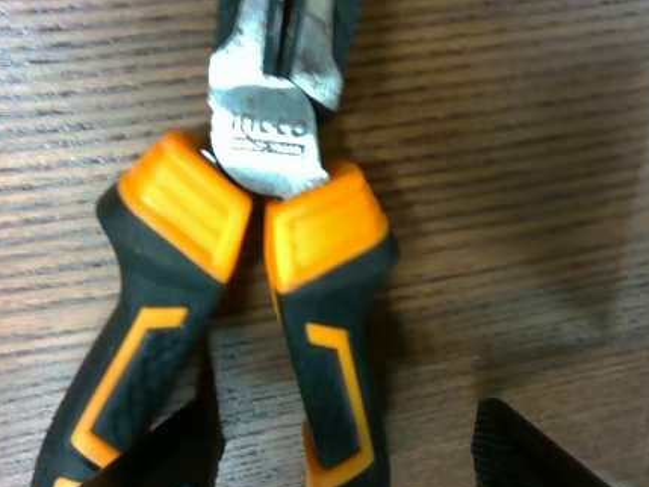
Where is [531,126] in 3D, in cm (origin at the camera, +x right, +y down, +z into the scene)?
(3.7, -2.1, 8.7)

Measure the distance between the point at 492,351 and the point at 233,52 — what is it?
7.5cm

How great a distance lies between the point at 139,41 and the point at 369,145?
4.0 cm

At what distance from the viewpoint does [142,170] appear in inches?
2.65

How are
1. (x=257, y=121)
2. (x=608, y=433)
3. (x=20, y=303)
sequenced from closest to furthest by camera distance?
(x=257, y=121) → (x=20, y=303) → (x=608, y=433)

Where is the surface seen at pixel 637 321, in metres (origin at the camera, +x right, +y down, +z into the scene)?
(0.067, 0.017, 0.101)

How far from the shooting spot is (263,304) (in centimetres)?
9.2

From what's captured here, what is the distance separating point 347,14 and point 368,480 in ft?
0.236

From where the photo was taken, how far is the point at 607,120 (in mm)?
88

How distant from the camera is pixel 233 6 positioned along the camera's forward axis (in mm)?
64

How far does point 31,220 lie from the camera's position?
0.084 m

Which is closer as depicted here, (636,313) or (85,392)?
(85,392)

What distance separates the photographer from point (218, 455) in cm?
9.8

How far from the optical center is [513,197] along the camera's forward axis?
90mm

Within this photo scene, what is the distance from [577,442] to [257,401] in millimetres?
74

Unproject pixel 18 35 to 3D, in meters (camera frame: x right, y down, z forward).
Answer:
(-0.046, -0.031, 0.076)

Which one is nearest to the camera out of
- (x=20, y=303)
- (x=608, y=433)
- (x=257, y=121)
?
(x=257, y=121)

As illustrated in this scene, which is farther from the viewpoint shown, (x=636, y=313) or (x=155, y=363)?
(x=636, y=313)

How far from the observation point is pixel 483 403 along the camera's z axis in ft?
0.291

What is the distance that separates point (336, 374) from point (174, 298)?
27 mm

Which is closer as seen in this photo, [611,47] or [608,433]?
[611,47]

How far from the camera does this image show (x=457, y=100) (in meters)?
0.084

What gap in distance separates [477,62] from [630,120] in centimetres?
3.2
